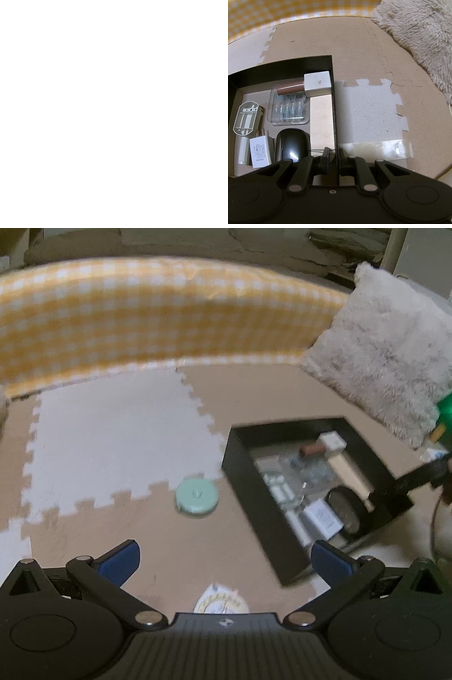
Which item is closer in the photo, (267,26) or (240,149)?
(240,149)

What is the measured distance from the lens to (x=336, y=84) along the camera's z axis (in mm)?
227

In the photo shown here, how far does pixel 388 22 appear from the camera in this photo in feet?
0.888

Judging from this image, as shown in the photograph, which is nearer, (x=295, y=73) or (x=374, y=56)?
(x=295, y=73)

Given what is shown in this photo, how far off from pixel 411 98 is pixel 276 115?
0.244 m

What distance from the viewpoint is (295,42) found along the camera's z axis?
280 millimetres

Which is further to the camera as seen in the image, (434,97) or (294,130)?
(434,97)

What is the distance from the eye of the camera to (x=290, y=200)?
0.140ft

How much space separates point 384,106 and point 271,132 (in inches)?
7.73

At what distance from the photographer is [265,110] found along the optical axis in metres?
0.203

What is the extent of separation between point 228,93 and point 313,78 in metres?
0.165

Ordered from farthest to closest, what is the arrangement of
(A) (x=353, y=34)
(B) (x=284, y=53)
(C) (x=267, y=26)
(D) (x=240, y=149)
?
(C) (x=267, y=26) → (A) (x=353, y=34) → (B) (x=284, y=53) → (D) (x=240, y=149)

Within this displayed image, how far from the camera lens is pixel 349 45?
0.272 metres

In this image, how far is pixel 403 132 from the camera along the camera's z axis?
196 millimetres

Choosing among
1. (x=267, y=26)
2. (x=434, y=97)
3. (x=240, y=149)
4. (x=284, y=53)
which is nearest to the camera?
(x=240, y=149)

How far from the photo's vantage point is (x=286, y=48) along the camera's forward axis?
0.271m

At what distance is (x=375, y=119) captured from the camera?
20.4cm

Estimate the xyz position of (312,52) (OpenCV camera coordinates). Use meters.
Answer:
(-0.060, -0.134, 0.262)

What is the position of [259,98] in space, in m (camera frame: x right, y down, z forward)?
(-0.155, -0.027, 0.212)

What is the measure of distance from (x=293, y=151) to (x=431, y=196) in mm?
152

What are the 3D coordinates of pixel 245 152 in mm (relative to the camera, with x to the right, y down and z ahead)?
(-150, 63, 157)

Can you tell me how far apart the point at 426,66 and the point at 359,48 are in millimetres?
164

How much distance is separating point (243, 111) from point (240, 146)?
6.7 cm
